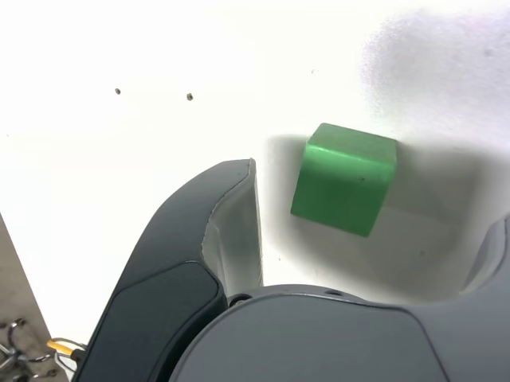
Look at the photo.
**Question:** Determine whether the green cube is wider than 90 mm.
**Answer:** No

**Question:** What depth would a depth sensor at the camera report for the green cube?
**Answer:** The depth of the green cube is 138 mm.

